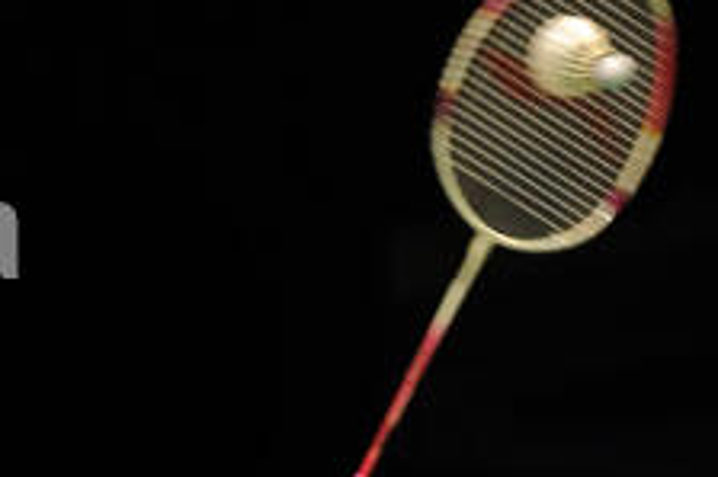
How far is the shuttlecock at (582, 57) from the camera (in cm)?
579.7
